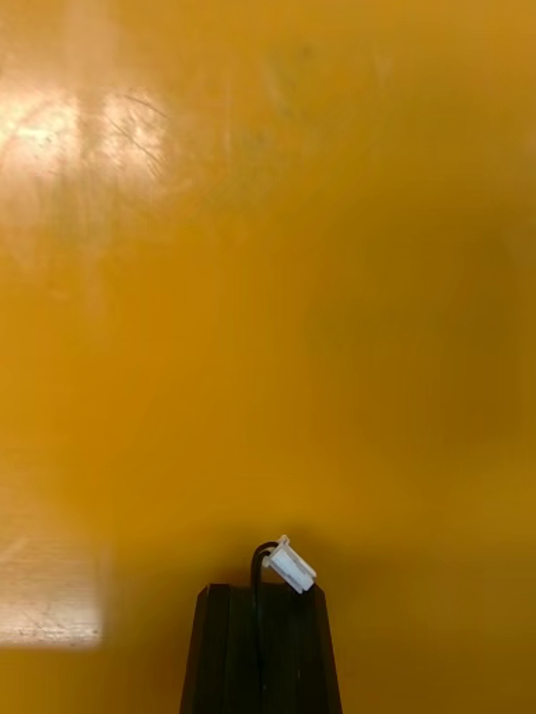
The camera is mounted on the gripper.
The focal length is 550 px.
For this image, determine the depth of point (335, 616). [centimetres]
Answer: Point (335, 616) sits about 10.5 centimetres away.
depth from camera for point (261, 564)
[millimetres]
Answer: The depth is 101 millimetres.
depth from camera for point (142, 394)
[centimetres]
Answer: Somewhere near 9.1 centimetres.
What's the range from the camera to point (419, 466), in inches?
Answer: It's 3.8 inches away.
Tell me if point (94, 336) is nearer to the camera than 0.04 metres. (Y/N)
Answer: N
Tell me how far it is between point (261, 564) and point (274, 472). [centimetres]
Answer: I get 1.9 centimetres.
